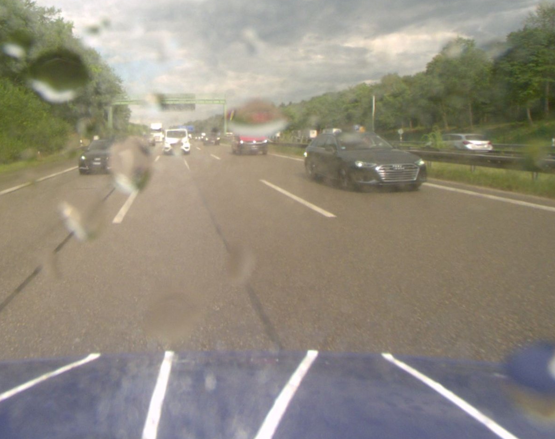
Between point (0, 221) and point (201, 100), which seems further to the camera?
point (201, 100)

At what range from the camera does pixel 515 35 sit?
5309 cm

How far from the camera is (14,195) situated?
35.7 ft

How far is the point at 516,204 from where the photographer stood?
10.6 m

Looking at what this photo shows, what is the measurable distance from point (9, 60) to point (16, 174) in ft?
78.2

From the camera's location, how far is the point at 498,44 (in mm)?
54805

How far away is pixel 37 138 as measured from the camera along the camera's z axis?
30.5 meters

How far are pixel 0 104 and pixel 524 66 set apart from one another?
54.9 meters

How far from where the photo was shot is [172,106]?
234 feet

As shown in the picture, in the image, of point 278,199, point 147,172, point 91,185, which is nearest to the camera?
point 278,199

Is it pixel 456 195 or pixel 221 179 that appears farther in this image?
pixel 221 179

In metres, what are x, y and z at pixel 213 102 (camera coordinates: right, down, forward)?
(-11.50, -20.32, 72.22)

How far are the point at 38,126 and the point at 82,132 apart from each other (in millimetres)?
24703

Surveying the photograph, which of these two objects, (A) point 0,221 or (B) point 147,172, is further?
(B) point 147,172

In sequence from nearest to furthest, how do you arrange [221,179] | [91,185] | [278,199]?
[278,199] < [91,185] < [221,179]

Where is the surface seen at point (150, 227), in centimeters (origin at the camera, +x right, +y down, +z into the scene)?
(-232, 18, 747)

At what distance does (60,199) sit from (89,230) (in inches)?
158

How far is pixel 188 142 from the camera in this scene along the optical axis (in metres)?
31.5

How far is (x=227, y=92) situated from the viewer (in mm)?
72347

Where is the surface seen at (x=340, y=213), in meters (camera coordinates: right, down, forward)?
(1.10, -0.17, 9.02)

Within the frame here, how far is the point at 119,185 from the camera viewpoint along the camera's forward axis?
1338 centimetres

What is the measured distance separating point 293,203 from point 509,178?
5726 mm

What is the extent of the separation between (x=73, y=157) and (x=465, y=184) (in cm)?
2732
